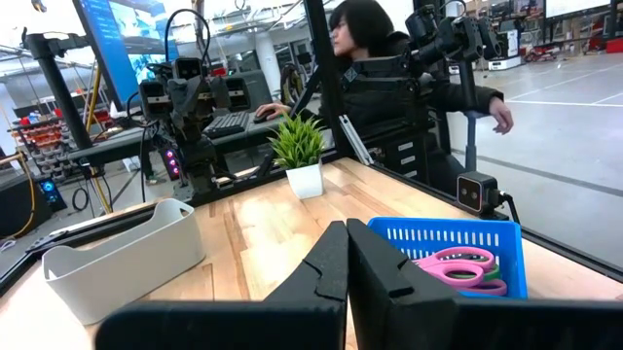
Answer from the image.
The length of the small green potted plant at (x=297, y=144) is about 15 cm.
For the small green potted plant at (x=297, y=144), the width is 8 cm.
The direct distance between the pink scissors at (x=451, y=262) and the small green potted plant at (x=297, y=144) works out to 36 cm.
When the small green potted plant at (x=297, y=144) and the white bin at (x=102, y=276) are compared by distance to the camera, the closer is the white bin.
